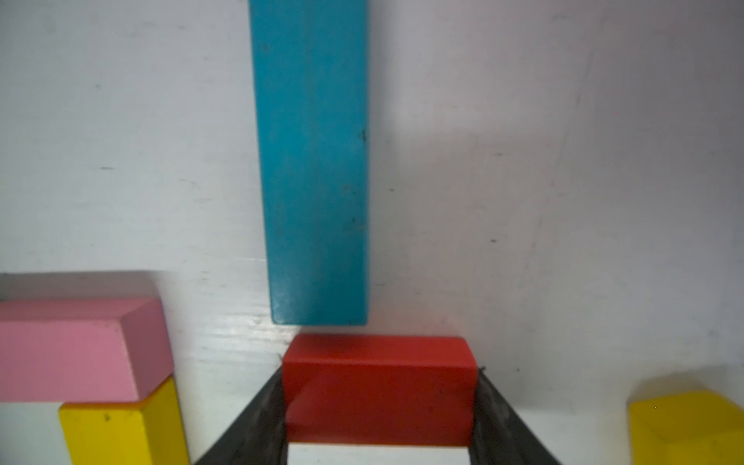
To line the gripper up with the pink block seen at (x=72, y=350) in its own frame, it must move 0.021 metres up.
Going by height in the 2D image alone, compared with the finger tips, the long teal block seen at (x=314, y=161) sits higher.
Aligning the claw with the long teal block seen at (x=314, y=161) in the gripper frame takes 0.015 metres left and 0.073 metres up.
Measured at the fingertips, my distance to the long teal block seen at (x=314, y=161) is 0.075 metres.
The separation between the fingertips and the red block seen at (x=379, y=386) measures 0.021 metres.
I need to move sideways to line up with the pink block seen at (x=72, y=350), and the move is 0.093 metres left.
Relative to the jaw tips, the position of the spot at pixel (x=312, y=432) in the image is lower.
